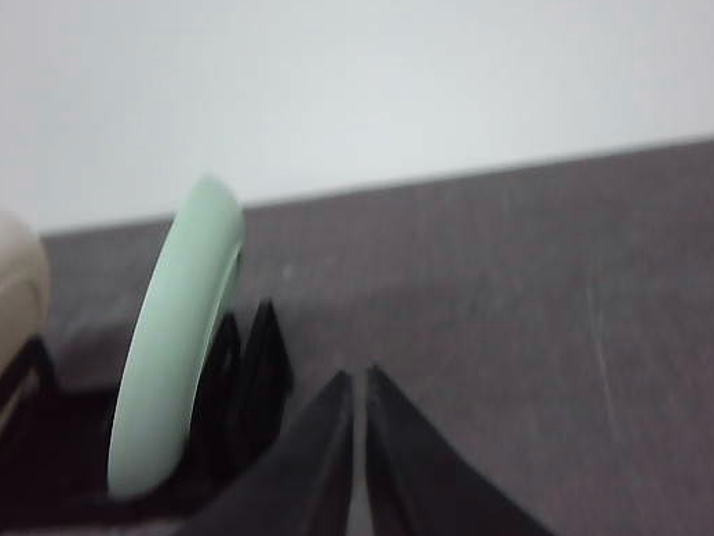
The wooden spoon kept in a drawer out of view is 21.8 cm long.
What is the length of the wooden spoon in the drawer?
21.8 cm
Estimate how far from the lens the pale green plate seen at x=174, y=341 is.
0.297 m
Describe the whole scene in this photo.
A black rack stands on a dark, brownish-grey surface at the left, holding a pale green rounded item on edge, with a cream-coloured one partly cut off at the photo's edge. Dark pointed gripper fingers reach in from the bottom, and a plain pale background fills the top. The rest of the surface looks mostly empty.
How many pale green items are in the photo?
There is one pale green item.
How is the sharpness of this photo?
Soft and blurry
